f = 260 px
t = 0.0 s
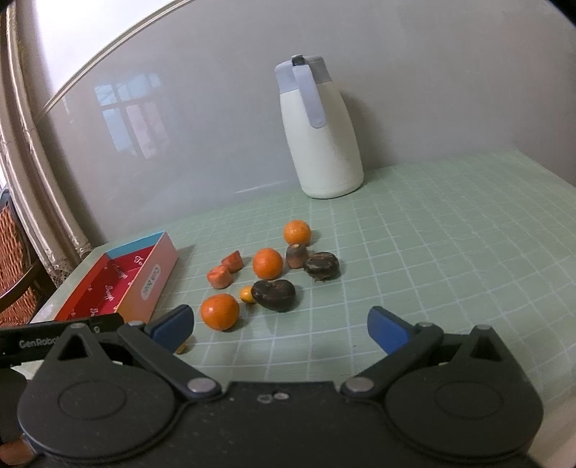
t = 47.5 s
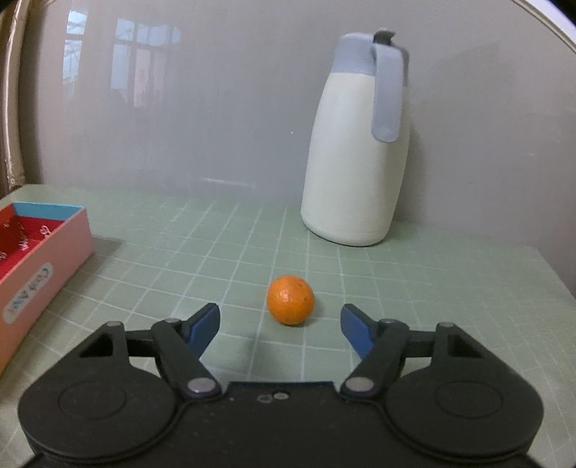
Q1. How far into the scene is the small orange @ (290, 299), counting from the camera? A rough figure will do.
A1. 19 cm

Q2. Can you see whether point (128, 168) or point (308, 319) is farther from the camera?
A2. Point (128, 168)

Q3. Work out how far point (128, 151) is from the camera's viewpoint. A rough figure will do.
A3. 43 cm

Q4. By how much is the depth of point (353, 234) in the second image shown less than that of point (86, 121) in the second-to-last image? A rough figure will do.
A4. 24 cm

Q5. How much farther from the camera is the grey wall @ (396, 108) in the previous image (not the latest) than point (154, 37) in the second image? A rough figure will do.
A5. 15 cm

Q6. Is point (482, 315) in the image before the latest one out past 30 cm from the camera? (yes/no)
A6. No

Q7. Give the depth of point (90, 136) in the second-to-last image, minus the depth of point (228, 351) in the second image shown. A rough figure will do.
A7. 40 cm

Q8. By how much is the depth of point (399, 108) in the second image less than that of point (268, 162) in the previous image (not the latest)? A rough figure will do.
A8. 38 cm

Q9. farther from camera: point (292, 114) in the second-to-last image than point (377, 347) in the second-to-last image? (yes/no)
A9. Yes

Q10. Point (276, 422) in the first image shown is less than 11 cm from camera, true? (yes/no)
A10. Yes

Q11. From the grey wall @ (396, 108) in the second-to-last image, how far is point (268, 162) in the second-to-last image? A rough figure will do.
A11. 31 cm

